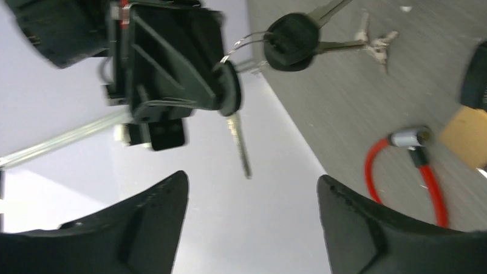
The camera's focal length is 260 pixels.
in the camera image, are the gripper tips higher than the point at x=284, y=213 yes
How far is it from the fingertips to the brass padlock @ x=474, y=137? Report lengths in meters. ~0.239 m
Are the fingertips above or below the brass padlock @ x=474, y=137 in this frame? below
